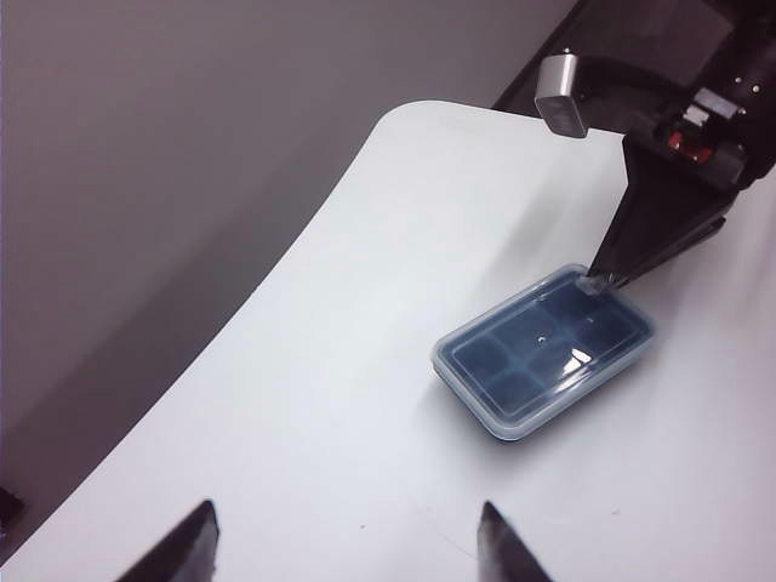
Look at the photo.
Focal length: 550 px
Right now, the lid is 21.2 centimetres from the gripper tips.
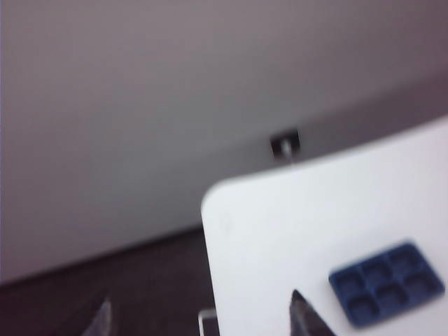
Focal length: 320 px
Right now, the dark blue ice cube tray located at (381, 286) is 34.5 centimetres from the gripper tips.
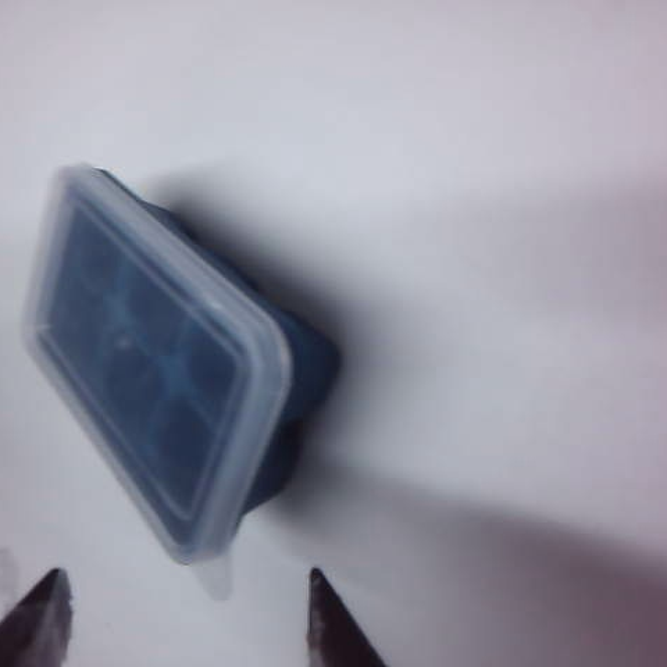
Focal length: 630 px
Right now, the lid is 8.2 centimetres from the gripper tips.
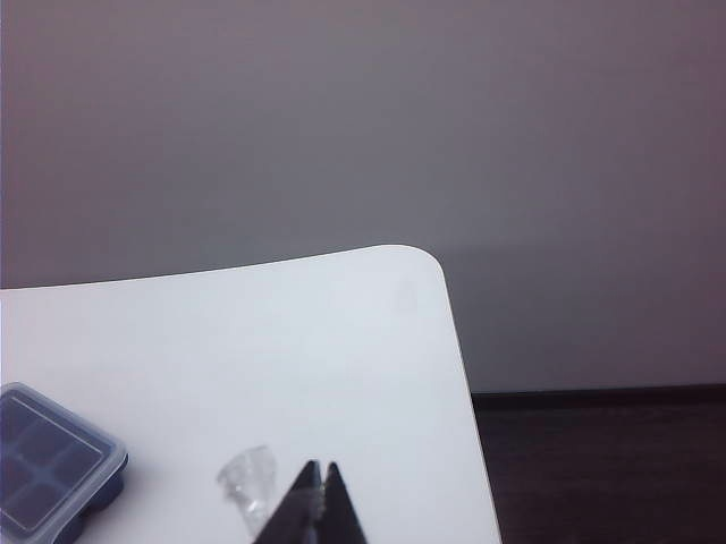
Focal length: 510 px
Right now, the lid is 27.1 centimetres from the gripper tips.
